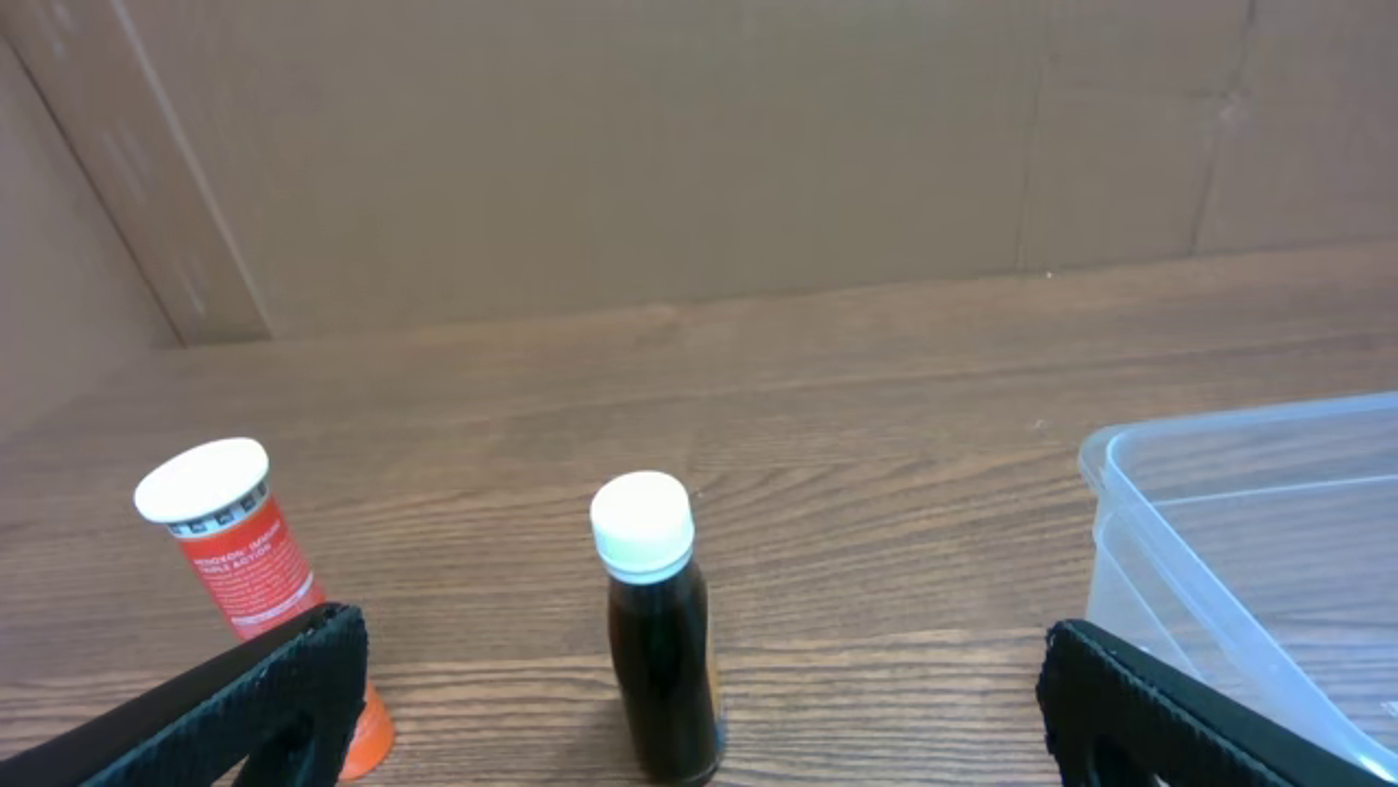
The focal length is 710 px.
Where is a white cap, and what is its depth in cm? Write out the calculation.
Pixel: (643, 523)
Endpoints: (632, 472), (654, 582)
Size in the image = √((654 - 632)² + (582 - 472)²) = 112 px
Real size ≈ 3.4 cm
Distance from the camera = focal length × real size / size in the image = 710 × 3.4 / 112 = 21.6 cm
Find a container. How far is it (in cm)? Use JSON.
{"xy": [1246, 571], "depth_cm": 27.5}
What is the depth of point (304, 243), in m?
0.598
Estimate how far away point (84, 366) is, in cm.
58.7
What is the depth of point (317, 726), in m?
0.084
